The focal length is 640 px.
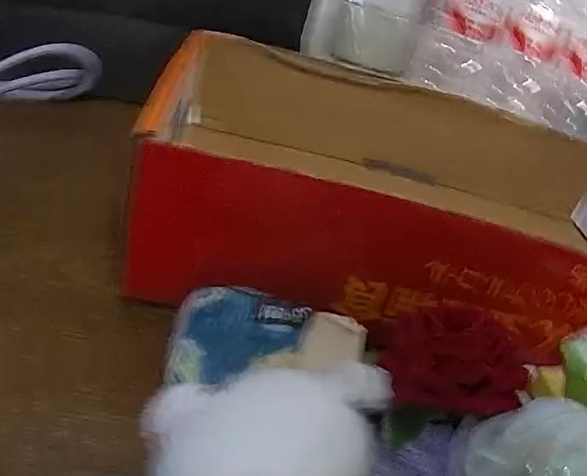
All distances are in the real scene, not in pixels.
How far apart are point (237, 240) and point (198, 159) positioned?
0.111 ft

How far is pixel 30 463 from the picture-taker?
0.17 meters

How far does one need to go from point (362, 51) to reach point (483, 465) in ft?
1.49

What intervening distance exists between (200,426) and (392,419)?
8.9cm

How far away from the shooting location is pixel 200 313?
8.86 inches

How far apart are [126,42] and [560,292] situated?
35.6cm

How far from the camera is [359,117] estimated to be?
0.44 m

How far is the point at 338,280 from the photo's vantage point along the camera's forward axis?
241 mm

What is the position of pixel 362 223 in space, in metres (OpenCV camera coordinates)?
(0.024, -0.006, 0.229)

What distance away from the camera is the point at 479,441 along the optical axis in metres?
0.18

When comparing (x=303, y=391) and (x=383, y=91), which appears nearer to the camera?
(x=303, y=391)

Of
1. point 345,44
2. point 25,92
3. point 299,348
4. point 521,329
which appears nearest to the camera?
point 299,348

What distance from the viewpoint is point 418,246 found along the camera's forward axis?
0.23m

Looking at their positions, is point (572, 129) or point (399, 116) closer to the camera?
point (399, 116)

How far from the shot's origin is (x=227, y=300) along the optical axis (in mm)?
233

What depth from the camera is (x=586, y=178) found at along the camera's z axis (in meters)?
0.48

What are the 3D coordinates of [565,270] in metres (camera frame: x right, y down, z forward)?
(0.111, 0.011, 0.245)

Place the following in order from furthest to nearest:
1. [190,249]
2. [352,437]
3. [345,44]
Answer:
1. [345,44]
2. [190,249]
3. [352,437]

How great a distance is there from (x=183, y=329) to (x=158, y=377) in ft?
0.07

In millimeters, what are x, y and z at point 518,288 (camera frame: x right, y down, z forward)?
(91, 18, 248)

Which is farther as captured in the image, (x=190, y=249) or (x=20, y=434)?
(x=190, y=249)

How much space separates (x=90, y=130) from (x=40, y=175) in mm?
80

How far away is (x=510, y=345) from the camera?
217 millimetres
